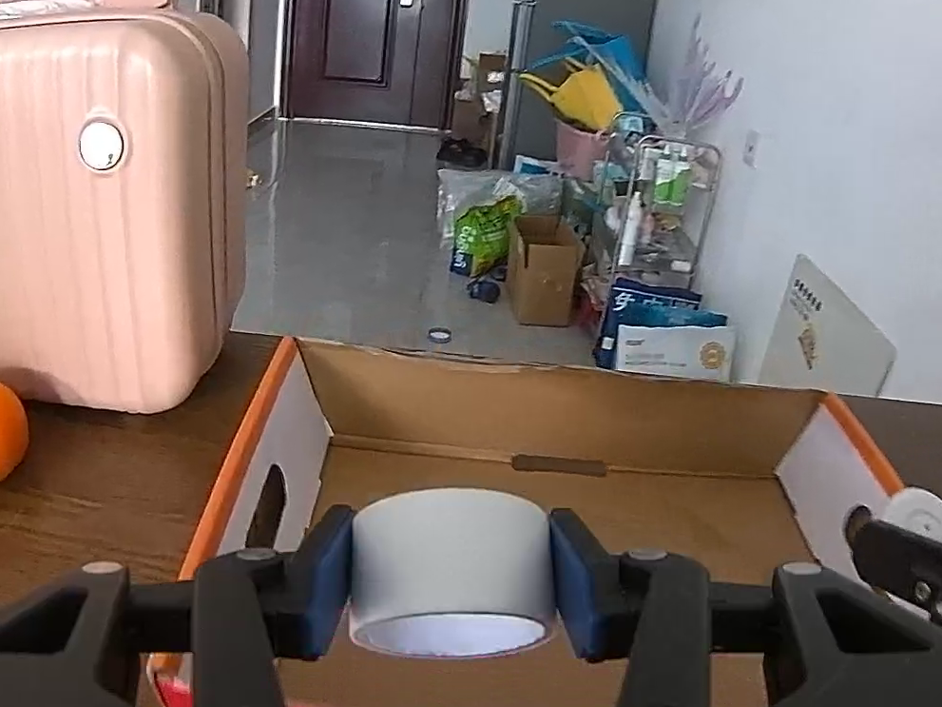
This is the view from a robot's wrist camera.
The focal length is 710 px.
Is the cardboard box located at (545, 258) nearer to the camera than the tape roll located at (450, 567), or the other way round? The tape roll
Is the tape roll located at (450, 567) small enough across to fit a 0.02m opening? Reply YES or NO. NO
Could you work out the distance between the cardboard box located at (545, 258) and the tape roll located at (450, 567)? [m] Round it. About 2.10m
